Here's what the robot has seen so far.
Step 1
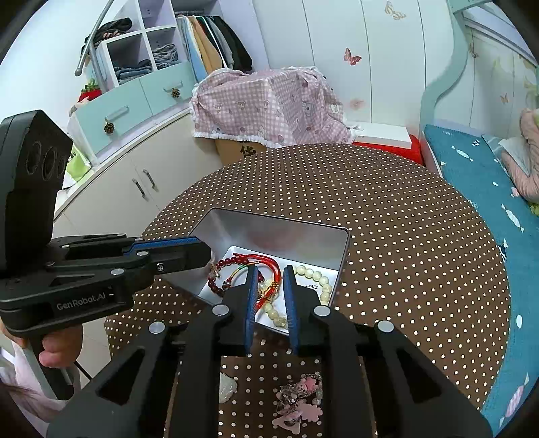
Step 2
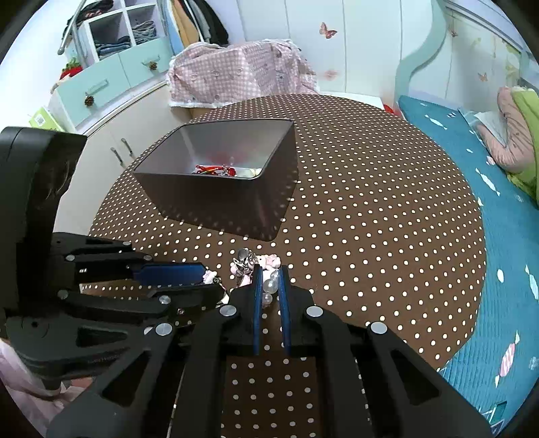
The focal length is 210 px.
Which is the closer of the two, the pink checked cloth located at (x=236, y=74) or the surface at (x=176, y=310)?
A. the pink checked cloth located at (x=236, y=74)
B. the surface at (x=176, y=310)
B. the surface at (x=176, y=310)
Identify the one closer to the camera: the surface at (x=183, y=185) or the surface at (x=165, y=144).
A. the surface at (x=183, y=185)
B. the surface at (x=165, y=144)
A. the surface at (x=183, y=185)
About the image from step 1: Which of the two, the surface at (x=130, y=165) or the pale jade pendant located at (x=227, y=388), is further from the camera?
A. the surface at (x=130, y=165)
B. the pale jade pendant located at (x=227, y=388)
A. the surface at (x=130, y=165)
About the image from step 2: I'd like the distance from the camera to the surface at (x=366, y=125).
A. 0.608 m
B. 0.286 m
B. 0.286 m
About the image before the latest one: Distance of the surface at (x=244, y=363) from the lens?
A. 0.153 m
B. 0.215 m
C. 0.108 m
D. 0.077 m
A. 0.153 m
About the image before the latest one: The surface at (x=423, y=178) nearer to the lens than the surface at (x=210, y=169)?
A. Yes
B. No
A. Yes
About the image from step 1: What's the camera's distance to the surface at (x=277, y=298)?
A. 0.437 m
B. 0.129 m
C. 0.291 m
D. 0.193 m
D. 0.193 m
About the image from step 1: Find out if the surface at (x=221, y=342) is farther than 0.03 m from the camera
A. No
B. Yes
B. Yes
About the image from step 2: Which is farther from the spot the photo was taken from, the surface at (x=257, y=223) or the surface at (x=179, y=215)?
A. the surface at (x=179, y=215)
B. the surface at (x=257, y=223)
A. the surface at (x=179, y=215)
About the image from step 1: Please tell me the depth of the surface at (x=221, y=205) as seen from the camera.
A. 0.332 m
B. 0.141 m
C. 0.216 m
A. 0.332 m
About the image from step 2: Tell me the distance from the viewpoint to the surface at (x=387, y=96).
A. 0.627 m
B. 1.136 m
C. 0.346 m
B. 1.136 m
